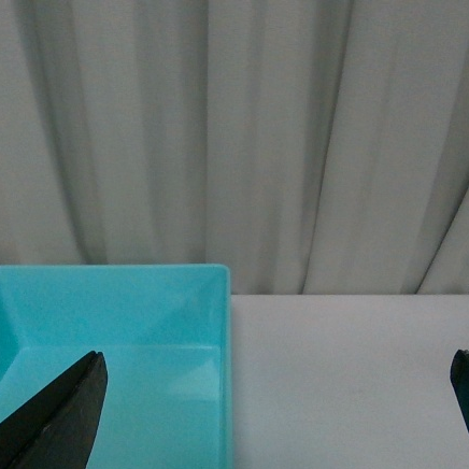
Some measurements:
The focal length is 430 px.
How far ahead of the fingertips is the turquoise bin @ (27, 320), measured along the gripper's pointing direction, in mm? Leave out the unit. 287
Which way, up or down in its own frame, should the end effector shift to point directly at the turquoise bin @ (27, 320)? down
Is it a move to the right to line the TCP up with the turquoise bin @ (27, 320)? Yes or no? No.
